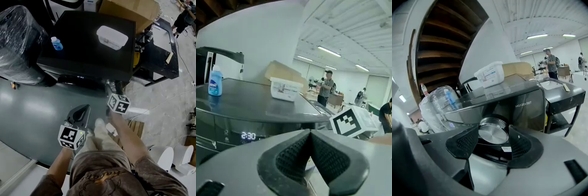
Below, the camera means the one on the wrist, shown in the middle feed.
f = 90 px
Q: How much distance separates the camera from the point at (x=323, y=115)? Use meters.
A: That's 0.373 m.
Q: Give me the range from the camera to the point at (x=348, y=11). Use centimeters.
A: Close to 119.5 cm.
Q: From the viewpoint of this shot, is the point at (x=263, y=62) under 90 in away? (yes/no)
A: yes
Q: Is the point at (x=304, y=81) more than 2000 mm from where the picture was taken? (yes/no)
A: no
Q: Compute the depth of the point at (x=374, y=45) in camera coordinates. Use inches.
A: Estimated at 74.9 in.
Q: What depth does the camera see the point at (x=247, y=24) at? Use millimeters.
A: Roughly 1138 mm from the viewpoint.
